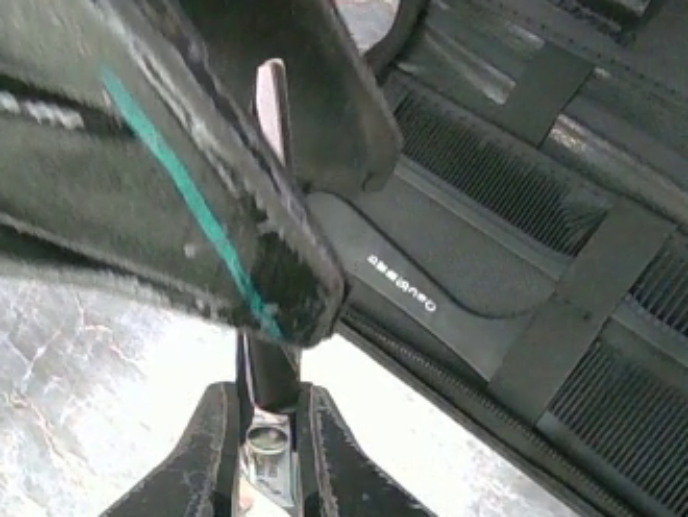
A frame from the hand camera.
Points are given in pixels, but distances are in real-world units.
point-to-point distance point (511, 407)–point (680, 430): 4.9 cm
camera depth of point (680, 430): 24.9 cm
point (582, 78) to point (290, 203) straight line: 20.2 cm
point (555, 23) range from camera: 27.8 cm
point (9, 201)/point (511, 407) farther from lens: point (511, 407)
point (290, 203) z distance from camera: 9.8 cm
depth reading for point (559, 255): 26.8 cm
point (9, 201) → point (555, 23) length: 22.0 cm
